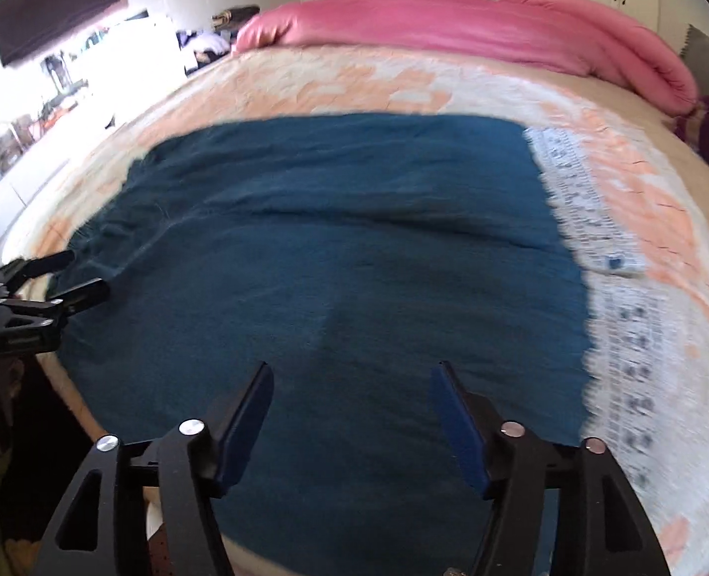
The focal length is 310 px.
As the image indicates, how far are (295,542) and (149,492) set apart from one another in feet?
0.267

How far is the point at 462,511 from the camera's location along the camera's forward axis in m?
0.096

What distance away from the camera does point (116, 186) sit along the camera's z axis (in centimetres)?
31.1

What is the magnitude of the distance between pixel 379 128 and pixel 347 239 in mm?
150

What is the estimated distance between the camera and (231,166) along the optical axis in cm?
24.9

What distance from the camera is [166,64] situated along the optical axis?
3.526ft

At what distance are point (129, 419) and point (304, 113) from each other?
36.7cm

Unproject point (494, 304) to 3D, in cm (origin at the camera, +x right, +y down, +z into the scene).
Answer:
(7.3, 0.8, 14.9)

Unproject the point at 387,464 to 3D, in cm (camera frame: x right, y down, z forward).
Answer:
(1.4, 7.4, 11.3)

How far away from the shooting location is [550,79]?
0.458 metres

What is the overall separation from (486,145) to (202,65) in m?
1.775

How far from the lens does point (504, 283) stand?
0.155 m

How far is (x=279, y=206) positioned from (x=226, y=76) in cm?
60.5

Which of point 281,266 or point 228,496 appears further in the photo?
point 281,266

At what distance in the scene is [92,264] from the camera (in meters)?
0.190

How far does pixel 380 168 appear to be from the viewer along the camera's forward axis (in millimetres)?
231

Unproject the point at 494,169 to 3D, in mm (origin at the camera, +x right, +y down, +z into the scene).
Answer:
(120, -101, 228)

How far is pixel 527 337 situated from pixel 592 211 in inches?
6.29

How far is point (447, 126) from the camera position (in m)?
0.263

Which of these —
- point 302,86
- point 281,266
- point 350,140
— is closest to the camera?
point 281,266

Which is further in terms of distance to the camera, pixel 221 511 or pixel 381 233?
pixel 381 233

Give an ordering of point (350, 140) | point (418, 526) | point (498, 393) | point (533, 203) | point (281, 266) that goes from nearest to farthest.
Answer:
point (418, 526), point (498, 393), point (281, 266), point (533, 203), point (350, 140)

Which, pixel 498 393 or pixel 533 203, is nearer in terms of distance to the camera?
pixel 498 393
